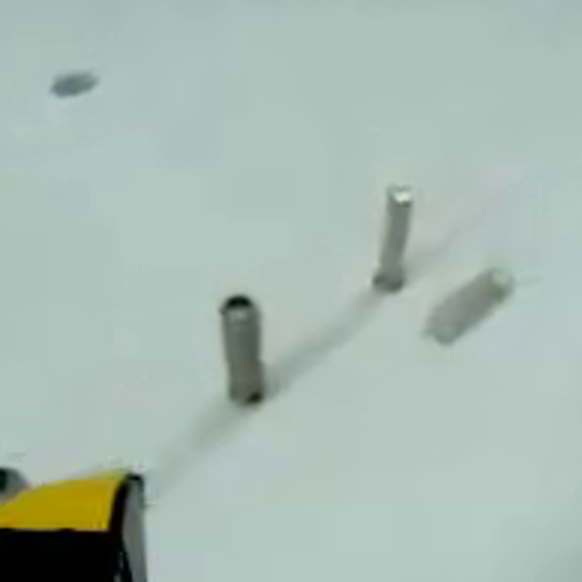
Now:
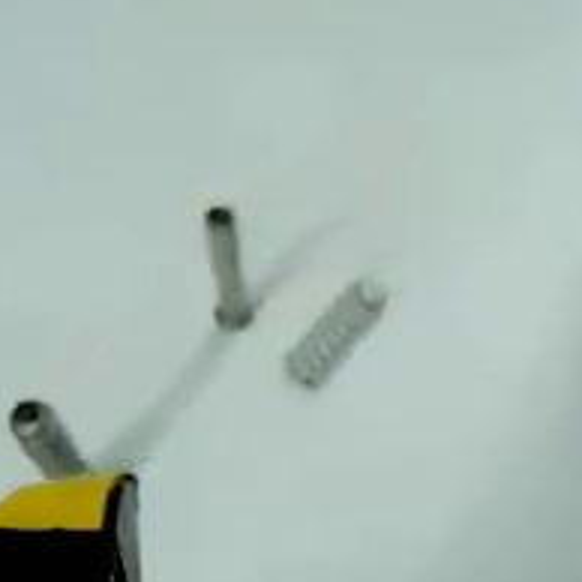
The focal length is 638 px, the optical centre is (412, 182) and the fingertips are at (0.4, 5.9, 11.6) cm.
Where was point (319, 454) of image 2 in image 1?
[447, 408]
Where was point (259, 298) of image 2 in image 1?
[410, 270]
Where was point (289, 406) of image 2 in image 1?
[426, 362]
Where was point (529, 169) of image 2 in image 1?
out of view
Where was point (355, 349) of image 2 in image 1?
[483, 323]
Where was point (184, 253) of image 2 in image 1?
[349, 226]
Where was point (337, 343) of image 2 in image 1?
[469, 316]
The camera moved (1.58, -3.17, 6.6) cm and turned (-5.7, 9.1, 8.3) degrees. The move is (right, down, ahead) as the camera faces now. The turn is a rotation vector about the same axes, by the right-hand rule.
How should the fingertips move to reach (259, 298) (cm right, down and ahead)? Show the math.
Match in image 1: (410, 270)
Lens distortion: small
Corrected for the turn = (410, 270) rotated by (5.7, -9.1, -8.3) degrees = (317, 213)
Parallax in y = 213 - 298 = -85 px
Pixels from centre = 213 - 182 = 31 px
Depth = (focal length · move down - pixels from centre · move ahead) / parallax = (638 · (-3.17) - 31 · 6.6) / (-85) = (-2022.46 - 204.6) / (-85) = -2227.06 / (-85) = 26.2 cm
Right of the camera ≈ -6.4 cm
Down from the camera ≈ 4.9 cm
From the fingertips = (right, down, depth) - fingertips = (-6.4, 4.9, 26.2) - (0.4, 5.9, 11.6) = (-6.8, -1.0, 14.6) cm
Between the fingers? no
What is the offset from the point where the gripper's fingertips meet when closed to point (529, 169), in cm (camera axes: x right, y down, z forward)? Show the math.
Match in image 1: out of view, so can't triangulate
Estimated depth ≈ 34.8 cm
Right of the camera = (x - centre x) · depth / focal length = (529 - 412) · 34.8 / 638 = 6.4 cm
Down from the camera = (y - centre y) · depth / focal length = (169 - 182) · 34.8 / 638 = -0.7 cm
From the fingertips = (right, down, depth) - fingertips = (6.4, -0.7, 34.8) - (0.4, 5.9, 11.6) = (6.0, -6.6, 23.2) cm
Between the fingers? no
